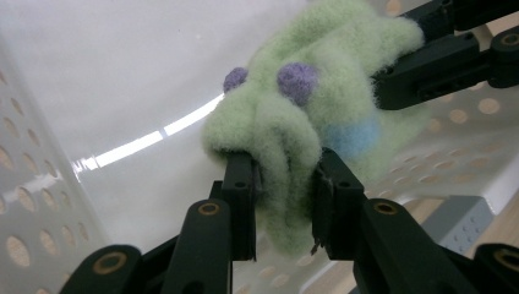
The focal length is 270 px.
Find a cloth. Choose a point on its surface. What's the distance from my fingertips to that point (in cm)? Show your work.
Where the fingertips would meet: at (282, 164), depth ≈ 11.4 cm
Cloth: at (306, 115), depth ≈ 9.4 cm
Forward = object depth - fingertip depth = 9.4 - 11.4 = -2.0 cm
Right of the fingertips ≈ 0.7 cm
Down from the fingertips ≈ -1.9 cm
Distance = sqrt(forward^2 + right^2 + down^2) = sqrt((-2.0)^2 + 0.7^2 + (-1.9)^2) = 2.8 cm
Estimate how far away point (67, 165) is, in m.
0.130
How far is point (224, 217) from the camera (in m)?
0.064
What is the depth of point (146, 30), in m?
0.158
